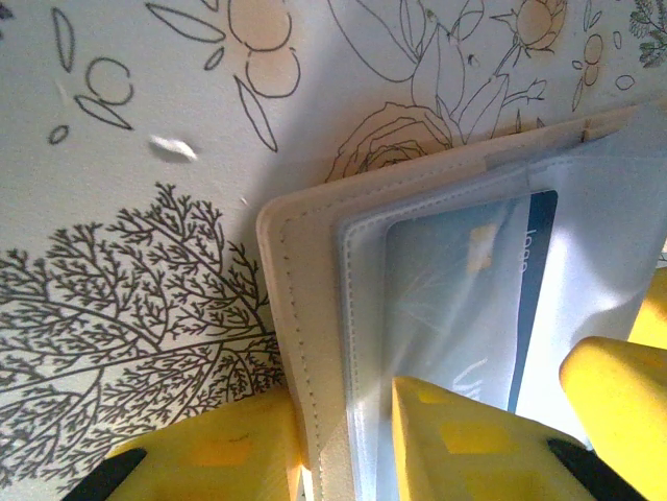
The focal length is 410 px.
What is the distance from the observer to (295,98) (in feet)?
0.231

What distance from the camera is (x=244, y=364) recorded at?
82mm

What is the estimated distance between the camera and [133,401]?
0.235 feet

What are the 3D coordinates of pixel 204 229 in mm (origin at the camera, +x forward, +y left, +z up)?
(69, 22, 4)

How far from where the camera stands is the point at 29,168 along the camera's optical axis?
54 millimetres

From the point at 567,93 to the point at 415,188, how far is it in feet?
0.206

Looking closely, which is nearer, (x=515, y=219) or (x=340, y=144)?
(x=340, y=144)

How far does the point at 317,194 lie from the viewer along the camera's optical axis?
0.238 feet

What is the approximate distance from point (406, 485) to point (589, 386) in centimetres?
5.4

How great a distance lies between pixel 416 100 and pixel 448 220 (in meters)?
0.026

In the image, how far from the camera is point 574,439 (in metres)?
0.064

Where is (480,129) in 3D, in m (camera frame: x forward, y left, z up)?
(0.097, -0.035, 0.029)

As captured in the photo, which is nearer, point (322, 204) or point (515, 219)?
point (322, 204)

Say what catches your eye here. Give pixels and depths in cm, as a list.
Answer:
- open card holder (302, 313): 7.8 cm

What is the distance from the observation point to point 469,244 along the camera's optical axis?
94 mm

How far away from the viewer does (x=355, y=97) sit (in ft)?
0.251

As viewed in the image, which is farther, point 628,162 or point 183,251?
point 628,162

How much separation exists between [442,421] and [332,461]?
0.038m
